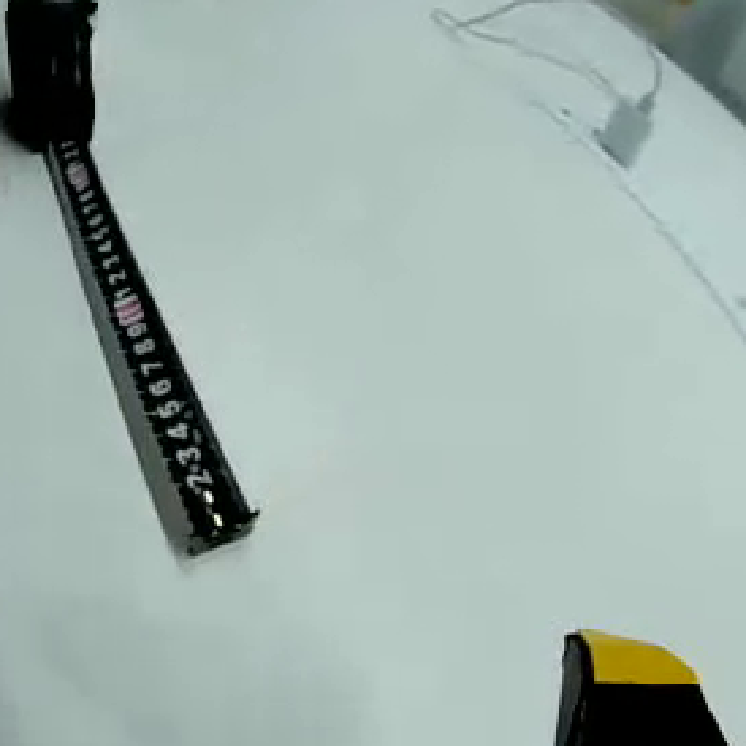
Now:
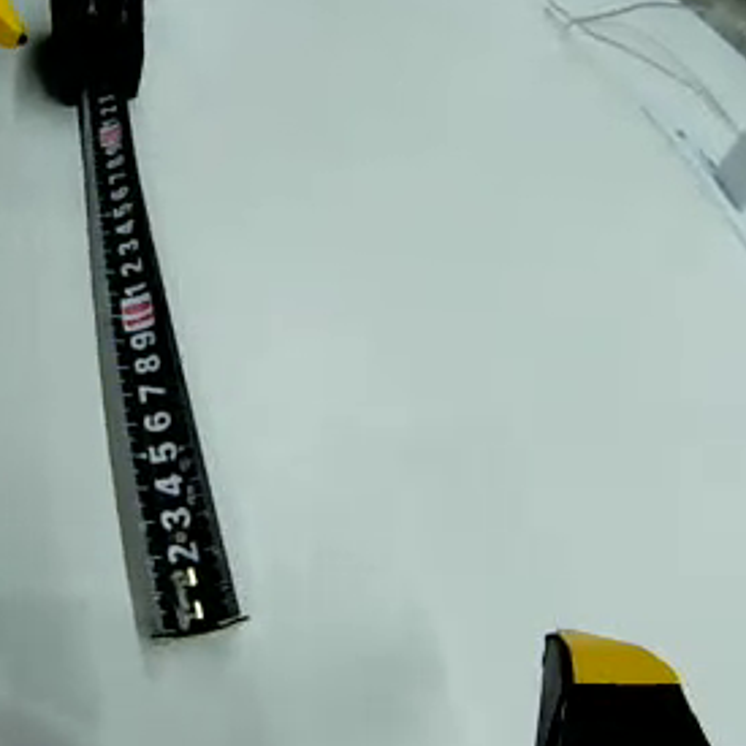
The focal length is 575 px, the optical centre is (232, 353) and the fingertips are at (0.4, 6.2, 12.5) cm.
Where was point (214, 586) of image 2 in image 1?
[230, 500]
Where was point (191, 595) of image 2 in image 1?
[213, 509]
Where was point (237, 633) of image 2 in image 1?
[250, 541]
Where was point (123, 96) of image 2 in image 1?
[81, 141]
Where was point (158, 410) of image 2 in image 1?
[160, 379]
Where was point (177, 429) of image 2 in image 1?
[178, 391]
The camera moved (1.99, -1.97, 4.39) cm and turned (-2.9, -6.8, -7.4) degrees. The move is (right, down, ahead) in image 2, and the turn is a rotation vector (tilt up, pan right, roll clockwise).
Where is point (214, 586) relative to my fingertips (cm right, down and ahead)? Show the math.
Same point in image 1: (230, 500)
Lens distortion: small
Without the rotation = (230, 500) rotated by (2.9, 6.8, 7.4) degrees = (281, 473)
Parallax in y = 473 - 586 = -113 px
Pixels from centre = 473 - 353 = 120 px
Depth = (focal length · move down - pixels from centre · move ahead) / parallax = (575 · (-1.97) - 120 · 4.39) / (-113) = (-1132.75 - 526.8) / (-113) = -1659.55 / (-113) = 14.7 cm
Right of the camera ≈ -0.5 cm
Down from the camera ≈ 6.3 cm
From the fingertips = (right, down, depth) - fingertips = (-0.5, 6.3, 14.7) - (0.4, 6.2, 12.5) = (-0.9, 0.1, 2.2) cm
Would the fingertips close on that exact spot? no
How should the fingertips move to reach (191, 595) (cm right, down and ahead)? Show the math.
Same point in image 1: (213, 509)
Lens distortion: too large to triangulate
Depth ≈ 14.1 cm
Right of the camera ≈ -1.1 cm
Down from the camera ≈ 6.3 cm
From the fingertips = (right, down, depth) - fingertips = (-1.1, 6.3, 14.1) - (0.4, 6.2, 12.5) = (-1.5, 0.1, 1.6) cm
Would the fingertips close on that exact spot? no
